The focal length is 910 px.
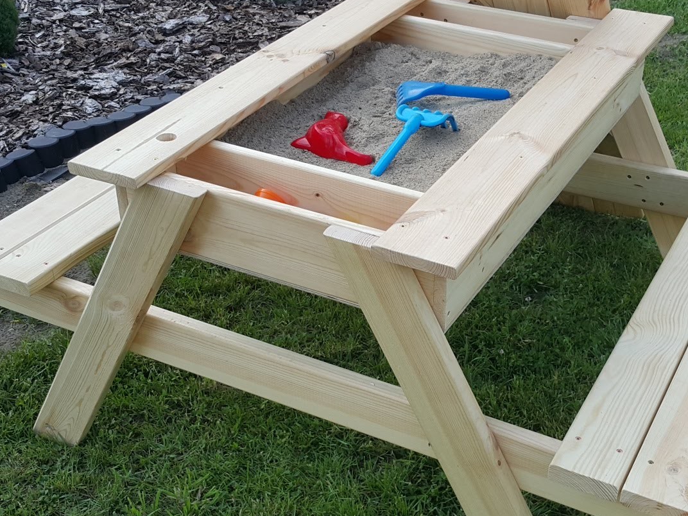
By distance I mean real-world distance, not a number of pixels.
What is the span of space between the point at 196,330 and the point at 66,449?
59 cm

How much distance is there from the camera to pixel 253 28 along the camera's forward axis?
15.6 feet

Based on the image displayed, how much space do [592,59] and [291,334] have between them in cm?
122

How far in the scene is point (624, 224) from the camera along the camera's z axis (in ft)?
10.9

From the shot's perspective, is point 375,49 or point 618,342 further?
point 375,49

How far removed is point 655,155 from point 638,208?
236mm

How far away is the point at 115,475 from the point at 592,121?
5.02ft

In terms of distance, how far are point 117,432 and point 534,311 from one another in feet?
4.34

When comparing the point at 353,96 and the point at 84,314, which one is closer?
the point at 84,314

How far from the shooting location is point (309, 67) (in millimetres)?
2414

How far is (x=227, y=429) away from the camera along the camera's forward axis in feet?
8.32

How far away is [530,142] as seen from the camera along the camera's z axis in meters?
1.98

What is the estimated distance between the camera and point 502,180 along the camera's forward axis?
1852 millimetres

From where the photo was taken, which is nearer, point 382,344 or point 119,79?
point 382,344

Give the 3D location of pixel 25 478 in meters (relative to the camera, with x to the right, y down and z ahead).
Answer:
(-0.83, 0.58, 2.43)

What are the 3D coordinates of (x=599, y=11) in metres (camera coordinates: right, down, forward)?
(0.77, -0.74, 2.70)

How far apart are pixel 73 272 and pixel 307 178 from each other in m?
1.53

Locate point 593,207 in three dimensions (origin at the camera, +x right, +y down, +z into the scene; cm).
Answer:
(93, -19, 337)

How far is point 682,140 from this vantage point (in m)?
3.78

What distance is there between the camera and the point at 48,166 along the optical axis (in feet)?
12.2

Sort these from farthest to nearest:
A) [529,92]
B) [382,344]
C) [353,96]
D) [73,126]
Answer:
[73,126] → [353,96] → [529,92] → [382,344]

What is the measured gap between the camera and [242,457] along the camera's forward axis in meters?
2.45

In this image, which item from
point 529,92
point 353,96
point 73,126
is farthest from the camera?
point 73,126
